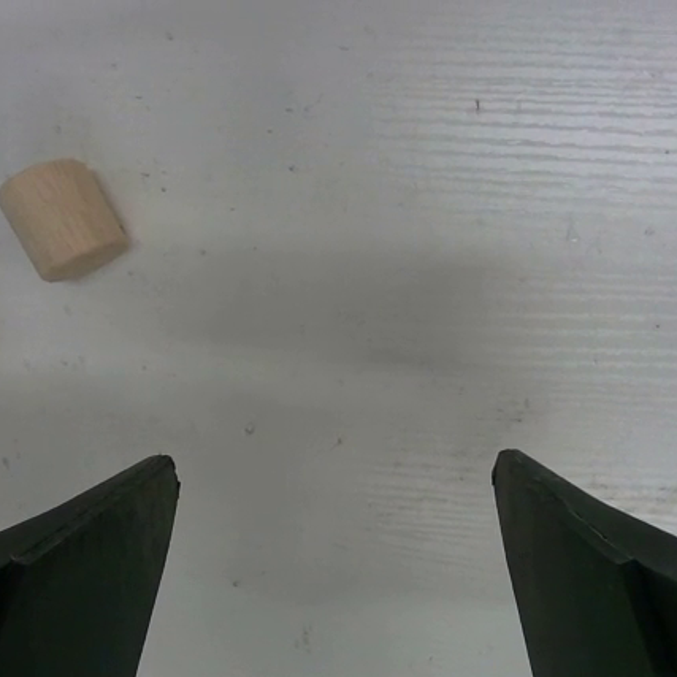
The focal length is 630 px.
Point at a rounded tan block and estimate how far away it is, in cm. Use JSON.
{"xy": [65, 225], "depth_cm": 18.9}
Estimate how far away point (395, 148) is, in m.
0.19
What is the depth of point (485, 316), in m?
0.20
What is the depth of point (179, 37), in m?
0.19
